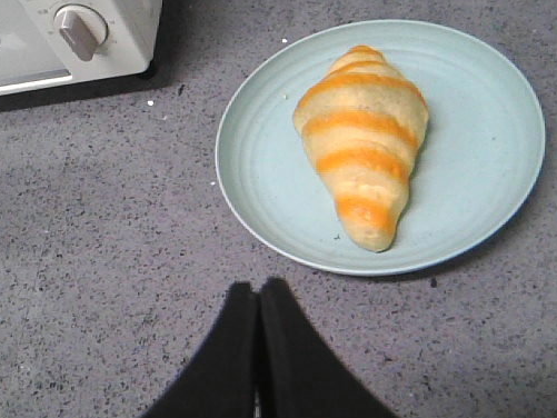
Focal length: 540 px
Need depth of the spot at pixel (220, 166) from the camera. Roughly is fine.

roughly 353 mm

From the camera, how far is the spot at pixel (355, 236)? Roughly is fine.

roughly 313 mm

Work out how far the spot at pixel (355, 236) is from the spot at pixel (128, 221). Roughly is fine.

roughly 161 mm

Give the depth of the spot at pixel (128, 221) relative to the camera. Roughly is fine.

roughly 377 mm

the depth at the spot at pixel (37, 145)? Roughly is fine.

roughly 436 mm

